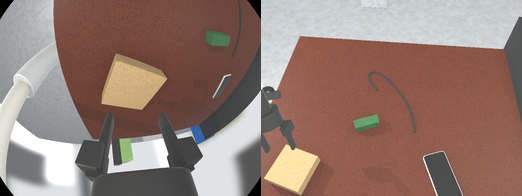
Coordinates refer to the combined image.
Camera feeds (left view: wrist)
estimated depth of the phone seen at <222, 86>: 28 cm.
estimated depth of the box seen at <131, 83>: 18 cm.
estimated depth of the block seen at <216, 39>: 12 cm.
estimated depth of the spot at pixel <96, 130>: 40 cm.
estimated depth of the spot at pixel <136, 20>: 12 cm.
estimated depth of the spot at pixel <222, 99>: 41 cm.
